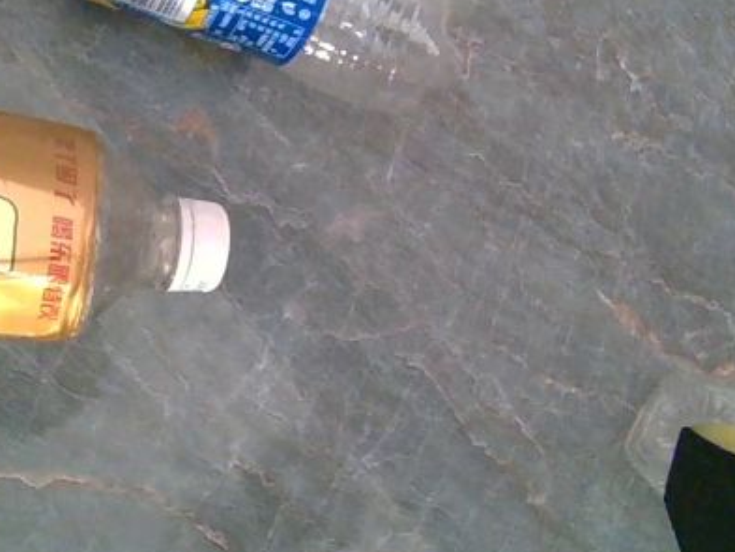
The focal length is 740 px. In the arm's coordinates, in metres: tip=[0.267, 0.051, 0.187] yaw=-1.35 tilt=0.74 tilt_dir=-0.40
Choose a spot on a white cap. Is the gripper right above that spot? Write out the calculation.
White cap: at (202, 261)
Going straight down, the gripper lands at: (63, 355)
Offset right in the image ≈ 0.033 m
Offset up in the image ≈ 0.032 m
Image right, in the arm's axes = (cos(yaw), sin(yaw)) = (cos(-1.35), sin(-1.35)) = (0.219, -0.976)
Image up, in the arm's axes = (-sin(yaw), cos(yaw)) = (0.976, 0.219)
Move = offset right × image right + offset up × image up = 0.033 × (0.219, -0.976) + 0.032 × (0.976, 0.219) = (0.038, -0.025) m
Target = tip + move = (0.267, 0.051) + (0.038, -0.025) = (0.305, 0.026) m
Distance to move = √(0.038² + (-0.025)²) = 0.045 m
Lined up (within 0.02 m)? 0.045 ≥ 0.02, so no
